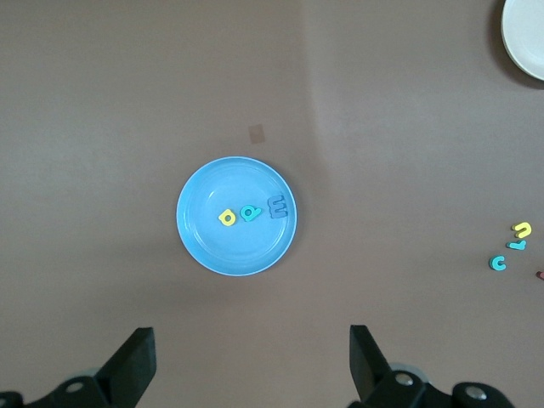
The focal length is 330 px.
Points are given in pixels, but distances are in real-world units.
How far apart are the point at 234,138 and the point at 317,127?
0.460ft

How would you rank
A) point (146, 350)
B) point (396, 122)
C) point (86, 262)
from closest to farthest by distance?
1. point (146, 350)
2. point (396, 122)
3. point (86, 262)

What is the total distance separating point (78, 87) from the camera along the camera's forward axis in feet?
1.814

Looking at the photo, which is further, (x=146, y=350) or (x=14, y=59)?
(x=14, y=59)

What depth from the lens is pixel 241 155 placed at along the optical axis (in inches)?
21.92

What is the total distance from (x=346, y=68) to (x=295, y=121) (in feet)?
0.390

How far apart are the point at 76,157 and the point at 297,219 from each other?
0.394 meters

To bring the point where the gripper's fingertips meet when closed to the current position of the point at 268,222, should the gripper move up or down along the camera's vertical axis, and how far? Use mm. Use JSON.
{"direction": "up", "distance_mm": 38}

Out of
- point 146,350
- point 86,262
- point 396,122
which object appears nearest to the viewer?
point 146,350

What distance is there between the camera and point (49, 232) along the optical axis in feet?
1.895

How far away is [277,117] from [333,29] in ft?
0.552

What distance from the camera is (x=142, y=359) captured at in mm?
136

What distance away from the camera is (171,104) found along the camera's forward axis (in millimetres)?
551

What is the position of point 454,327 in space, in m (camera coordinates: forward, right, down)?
(0.571, 0.314, 0.210)

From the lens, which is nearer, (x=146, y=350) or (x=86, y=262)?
(x=146, y=350)

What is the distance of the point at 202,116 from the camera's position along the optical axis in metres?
0.551

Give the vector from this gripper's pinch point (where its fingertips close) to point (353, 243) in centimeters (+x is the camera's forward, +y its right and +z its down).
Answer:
(39.9, 14.5, -0.1)

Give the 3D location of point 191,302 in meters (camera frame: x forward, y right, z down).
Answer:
(0.581, -0.147, 0.167)

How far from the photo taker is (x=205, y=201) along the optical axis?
55.6 cm

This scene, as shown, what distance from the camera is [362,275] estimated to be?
1.864 feet

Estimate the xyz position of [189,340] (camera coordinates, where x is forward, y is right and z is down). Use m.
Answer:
(0.588, -0.153, 0.238)

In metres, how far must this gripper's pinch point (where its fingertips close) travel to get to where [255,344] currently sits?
0.459

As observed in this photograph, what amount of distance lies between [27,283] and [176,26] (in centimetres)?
52.1

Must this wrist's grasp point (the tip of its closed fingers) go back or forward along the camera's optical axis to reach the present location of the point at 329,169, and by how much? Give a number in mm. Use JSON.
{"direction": "forward", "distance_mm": 389}

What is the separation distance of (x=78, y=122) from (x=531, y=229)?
0.791 m

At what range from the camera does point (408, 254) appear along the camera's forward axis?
1.846 ft

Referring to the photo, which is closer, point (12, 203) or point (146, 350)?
point (146, 350)
